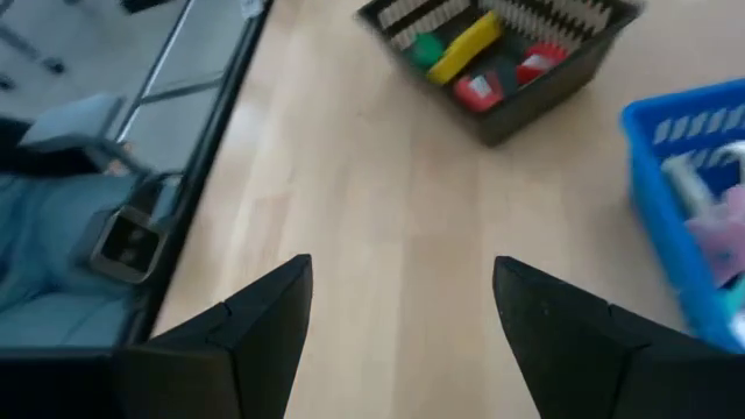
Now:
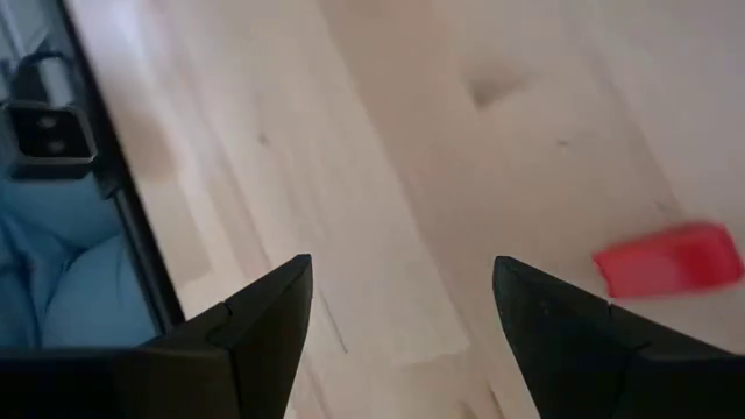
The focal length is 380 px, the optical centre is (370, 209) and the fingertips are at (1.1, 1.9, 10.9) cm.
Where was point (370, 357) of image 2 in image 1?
out of view
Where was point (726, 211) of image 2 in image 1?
out of view
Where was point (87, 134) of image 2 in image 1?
[157, 254]
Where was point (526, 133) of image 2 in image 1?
out of view
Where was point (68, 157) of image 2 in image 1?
[129, 267]
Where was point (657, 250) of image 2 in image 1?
out of view
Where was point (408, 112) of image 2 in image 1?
out of view
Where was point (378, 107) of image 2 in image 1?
out of view
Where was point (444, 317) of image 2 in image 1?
out of view
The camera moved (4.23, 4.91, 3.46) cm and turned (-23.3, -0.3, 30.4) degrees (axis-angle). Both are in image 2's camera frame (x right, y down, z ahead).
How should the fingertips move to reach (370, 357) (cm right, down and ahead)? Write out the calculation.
Same point in image 1: out of view, so can't triangulate
Depth by eye ≈ 18.9 cm
Right of the camera = (x - centre x) · depth / focal length = (370 - 370) · 18.9 / 380 = 0.0 cm
Down from the camera = (y - centre y) · depth / focal length = (357 - 209) · 18.9 / 380 = 7.4 cm
Offset = (right, down, depth) - fingertips = (0.0, 7.4, 18.9) - (1.1, 1.9, 10.9) = (-1.1, 5.5, 8.0) cm
Between the fingers? no
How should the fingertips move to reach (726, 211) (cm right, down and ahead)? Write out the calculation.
Same point in image 1: out of view, so can't triangulate
Depth by eye ≈ 12.4 cm
Right of the camera ≈ 11.8 cm
Down from the camera ≈ 0.1 cm
Offset = (right, down, depth) - fingertips = (11.8, 0.1, 12.4) - (1.1, 1.9, 10.9) = (10.7, -1.8, 1.5) cm
Between the fingers? no
